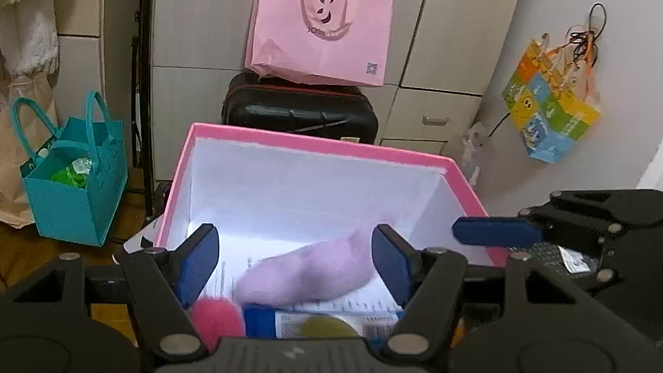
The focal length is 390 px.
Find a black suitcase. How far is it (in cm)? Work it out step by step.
Location: (276, 104)
Opposite edges: (226, 96), (375, 117)
Apparent span = sqrt((375 - 226)**2 + (117 - 96)**2) = 150 px
Actual span ~ 35.1 cm
Distance from the camera = focal length * actual span / apparent span = 390 * 35.1 / 150 = 91.3 cm
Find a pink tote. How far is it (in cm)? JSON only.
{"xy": [319, 27], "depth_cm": 84.8}
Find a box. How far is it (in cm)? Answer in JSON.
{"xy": [273, 194], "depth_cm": 30.0}
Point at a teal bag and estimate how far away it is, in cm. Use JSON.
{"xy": [67, 213], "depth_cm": 75.5}
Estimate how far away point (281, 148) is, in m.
0.279
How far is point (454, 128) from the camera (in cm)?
125.6
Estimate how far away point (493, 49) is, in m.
1.100
